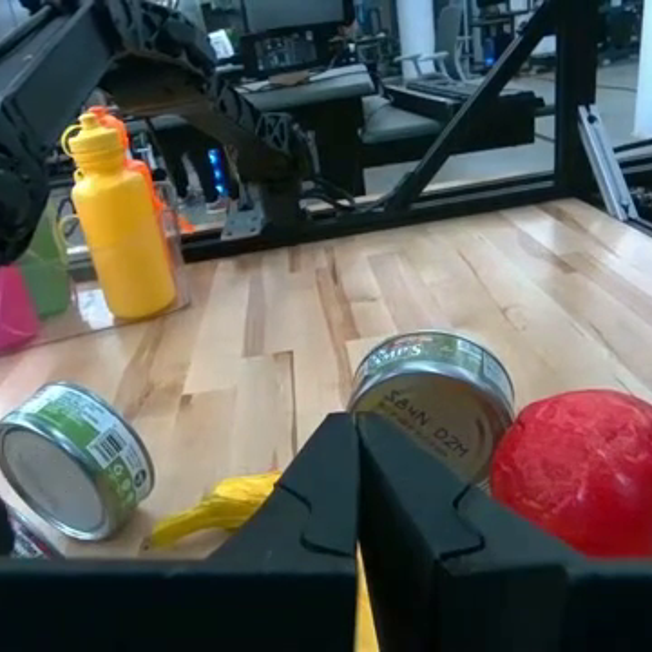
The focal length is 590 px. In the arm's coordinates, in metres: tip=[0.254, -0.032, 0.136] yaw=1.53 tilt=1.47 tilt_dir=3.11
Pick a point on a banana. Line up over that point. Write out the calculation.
Banana: at (221, 511)
Spot straight below the gripper: below the image
Offset right in the image ≈ -0.074 m
Offset up in the image ≈ 0.137 m
Image right, in the arm's axes = (cos(yaw), sin(yaw)) = (cos(1.53), sin(1.53)) = (0.041, 0.999)
Image up, in the arm's axes = (-sin(yaw), cos(yaw)) = (-0.999, 0.041)
Move = offset right × image right + offset up × image up = -0.074 × (0.041, 0.999) + 0.137 × (-0.999, 0.041) = (-0.140, -0.068) m
Target = tip + move = (0.254, -0.032) + (-0.140, -0.068) = (0.114, -0.100) m
Distance to move = √((-0.140)² + (-0.068)²) = 0.156 m
Already lined up (within 0.02 m)? 0.156 ≥ 0.02, so no
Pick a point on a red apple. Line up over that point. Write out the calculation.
Red apple: at (598, 475)
Spot straight below the gripper: below the image
Offset right in the image ≈ 0.086 m
Offset up in the image ≈ 0.081 m
Image right, in the arm's axes = (cos(yaw), sin(yaw)) = (cos(1.53), sin(1.53)) = (0.041, 0.999)
Image up, in the arm's axes = (-sin(yaw), cos(yaw)) = (-0.999, 0.041)
Move = offset right × image right + offset up × image up = 0.086 × (0.041, 0.999) + 0.081 × (-0.999, 0.041) = (-0.077, 0.089) m
Target = tip + move = (0.254, -0.032) + (-0.077, 0.089) = (0.177, 0.057) m
Distance to move = √((-0.077)² + 0.089²) = 0.118 m
Already lined up (within 0.02 m)? 0.118 ≥ 0.02, so no
